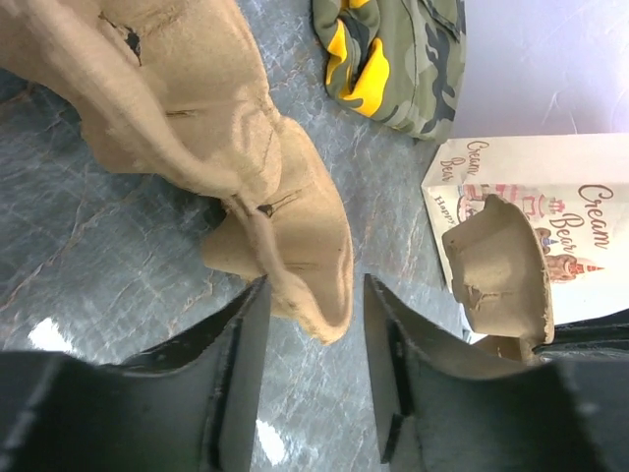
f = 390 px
[request] How long is the moulded brown pulp cup carrier at pixel (501, 284), as best you can tell? Roughly is fine.
[reply] 0.09 m
